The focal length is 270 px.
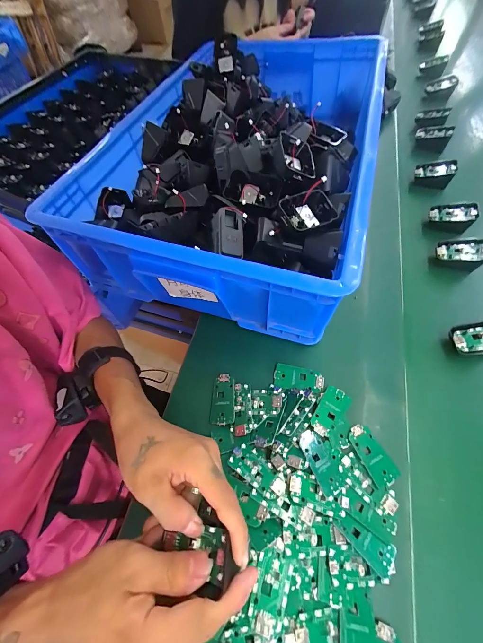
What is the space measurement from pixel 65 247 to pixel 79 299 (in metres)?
0.078

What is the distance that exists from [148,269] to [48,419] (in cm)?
23.1

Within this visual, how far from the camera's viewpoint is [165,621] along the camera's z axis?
0.170 metres

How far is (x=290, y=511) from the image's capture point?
266mm

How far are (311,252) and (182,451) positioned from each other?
0.243 m

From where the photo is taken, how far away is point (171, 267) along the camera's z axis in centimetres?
29.9

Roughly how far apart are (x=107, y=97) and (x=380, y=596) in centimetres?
118.6

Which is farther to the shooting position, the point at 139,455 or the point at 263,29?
the point at 263,29

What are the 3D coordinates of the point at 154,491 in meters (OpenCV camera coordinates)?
(-0.069, 0.135, 0.211)

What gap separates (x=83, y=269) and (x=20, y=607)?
1.203 feet

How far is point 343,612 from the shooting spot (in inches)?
9.40

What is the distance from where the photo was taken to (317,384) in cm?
34.9

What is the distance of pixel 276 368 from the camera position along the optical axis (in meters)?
0.360

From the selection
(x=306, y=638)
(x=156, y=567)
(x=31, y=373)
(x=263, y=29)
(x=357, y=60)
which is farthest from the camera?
(x=263, y=29)

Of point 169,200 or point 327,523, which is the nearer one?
point 327,523

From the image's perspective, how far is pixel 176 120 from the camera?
0.485 m

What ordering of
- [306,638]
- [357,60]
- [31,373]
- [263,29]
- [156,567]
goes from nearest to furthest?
1. [156,567]
2. [306,638]
3. [31,373]
4. [357,60]
5. [263,29]

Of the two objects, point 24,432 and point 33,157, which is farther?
point 33,157

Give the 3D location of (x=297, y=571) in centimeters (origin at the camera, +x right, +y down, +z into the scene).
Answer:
(5.2, 23.3, 24.9)

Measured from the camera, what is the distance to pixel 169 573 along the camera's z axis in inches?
7.48

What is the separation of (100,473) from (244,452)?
0.235 m

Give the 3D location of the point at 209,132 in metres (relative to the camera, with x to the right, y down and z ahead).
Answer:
(-0.058, -0.336, 0.474)

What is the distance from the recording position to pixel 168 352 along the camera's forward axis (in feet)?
3.620
